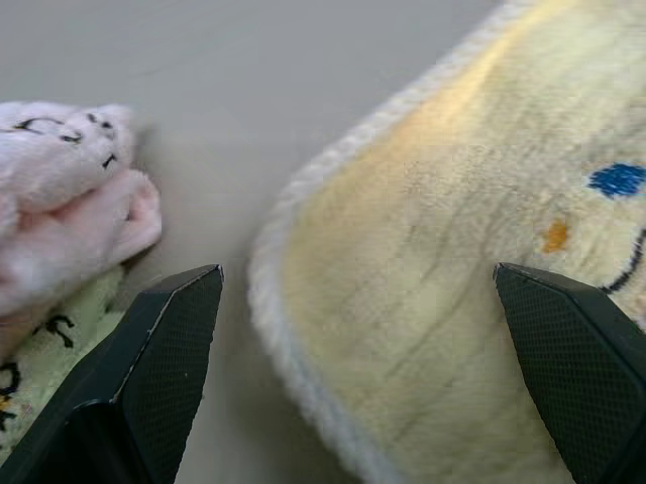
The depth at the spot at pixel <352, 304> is 11.2 cm.
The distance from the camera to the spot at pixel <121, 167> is 15.4 cm.
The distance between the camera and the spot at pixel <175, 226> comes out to 17.4 cm.
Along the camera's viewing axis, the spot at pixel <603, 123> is 11.7 cm out.
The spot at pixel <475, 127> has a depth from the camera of 13.1 cm.
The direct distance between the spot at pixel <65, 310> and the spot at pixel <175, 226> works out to 6.0 cm.
